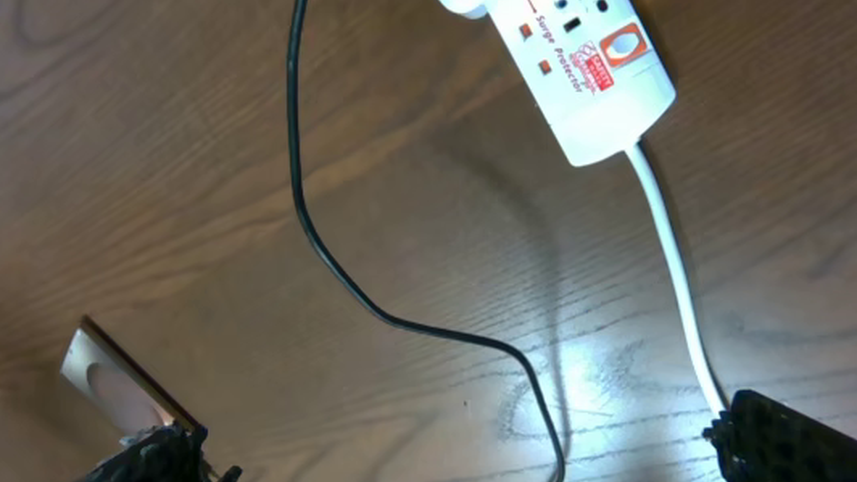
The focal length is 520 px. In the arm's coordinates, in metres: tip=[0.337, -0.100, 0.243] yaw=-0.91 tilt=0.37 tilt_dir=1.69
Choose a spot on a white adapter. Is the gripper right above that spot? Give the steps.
White adapter: at (569, 24)
Going straight down, the gripper lands at: (573, 225)
Offset right in the image ≈ -0.006 m
Offset up in the image ≈ 0.115 m
Image right, in the arm's axes = (cos(yaw), sin(yaw)) = (cos(-0.91), sin(-0.91)) = (0.614, -0.790)
Image up, in the arm's axes = (-sin(yaw), cos(yaw)) = (0.790, 0.614)
Move = offset right × image right + offset up × image up = -0.006 × (0.614, -0.790) + 0.115 × (0.790, 0.614) = (0.087, 0.075) m
Target = tip + move = (0.337, -0.100) + (0.087, 0.075) = (0.424, -0.025) m
Distance to move = √(0.087² + 0.075²) = 0.115 m
Lined up (within 0.02 m)? 0.115 ≥ 0.02, so no
